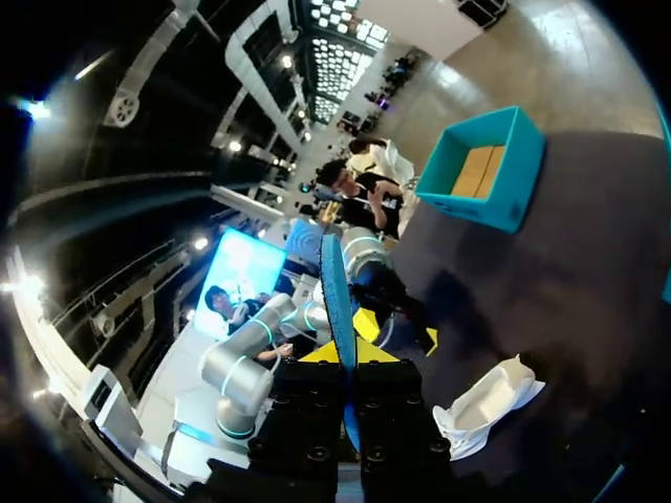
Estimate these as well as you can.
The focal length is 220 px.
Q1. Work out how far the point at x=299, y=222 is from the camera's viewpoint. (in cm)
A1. 329.7 cm

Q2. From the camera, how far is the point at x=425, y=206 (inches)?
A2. 34.9 in

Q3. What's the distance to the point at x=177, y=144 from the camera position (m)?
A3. 3.729 m

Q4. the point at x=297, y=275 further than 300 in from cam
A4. no

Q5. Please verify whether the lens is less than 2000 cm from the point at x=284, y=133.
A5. yes

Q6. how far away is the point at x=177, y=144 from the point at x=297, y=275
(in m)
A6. 4.682 m

